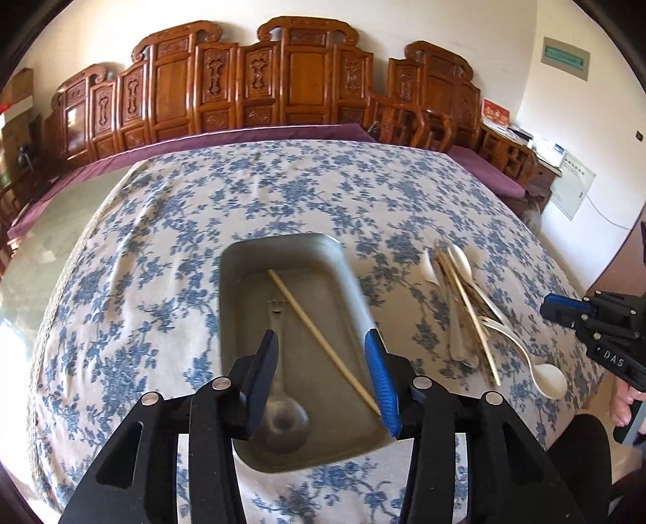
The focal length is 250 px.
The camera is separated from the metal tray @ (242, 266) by 26.0 cm.
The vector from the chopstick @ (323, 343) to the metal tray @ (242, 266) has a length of 11.8 cm.
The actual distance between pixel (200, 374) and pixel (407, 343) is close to 20.8 cm.
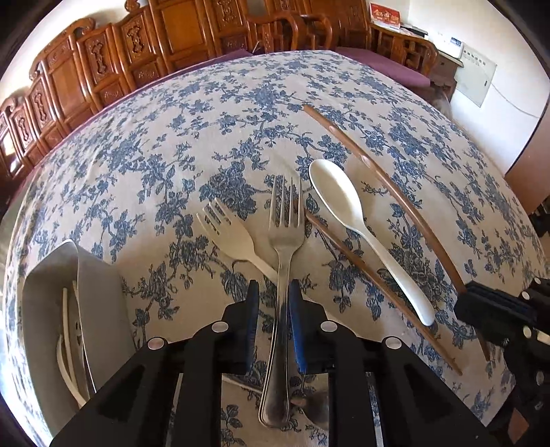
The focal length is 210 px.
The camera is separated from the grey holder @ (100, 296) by 10.5 cm.
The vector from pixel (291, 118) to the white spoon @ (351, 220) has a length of 15.9 cm.
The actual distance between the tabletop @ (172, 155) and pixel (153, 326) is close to 18.5 cm.
